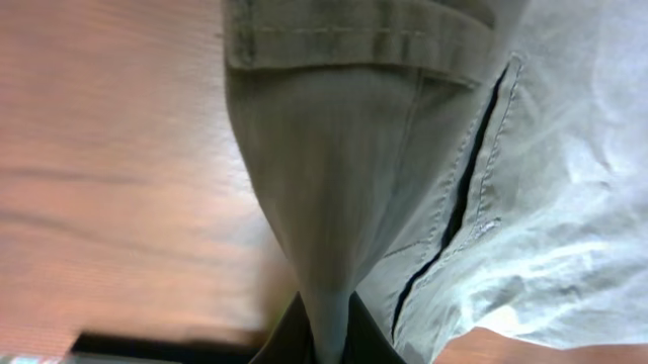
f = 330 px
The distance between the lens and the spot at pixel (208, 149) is 208mm.
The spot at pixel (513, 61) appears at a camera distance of 182mm.
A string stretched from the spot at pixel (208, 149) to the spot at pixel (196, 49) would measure 61mm.
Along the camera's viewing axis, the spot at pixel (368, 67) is 182mm out.
